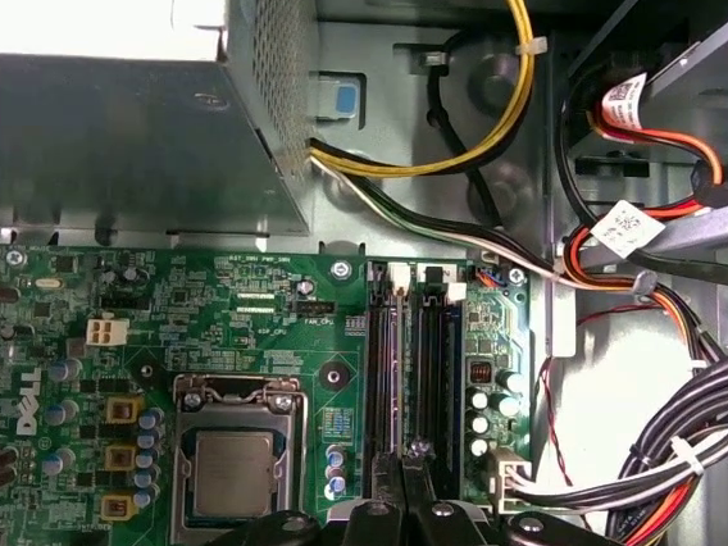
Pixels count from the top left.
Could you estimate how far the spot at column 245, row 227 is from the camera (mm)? I'd estimate 202mm.
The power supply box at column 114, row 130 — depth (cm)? Depth: 9.8cm.
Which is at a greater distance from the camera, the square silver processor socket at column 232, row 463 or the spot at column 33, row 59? The square silver processor socket at column 232, row 463 is further away.
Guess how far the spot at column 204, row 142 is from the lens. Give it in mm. Approximately 105mm.
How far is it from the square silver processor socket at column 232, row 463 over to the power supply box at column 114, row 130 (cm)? About 14.2cm apart.
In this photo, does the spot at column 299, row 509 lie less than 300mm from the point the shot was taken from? Yes.
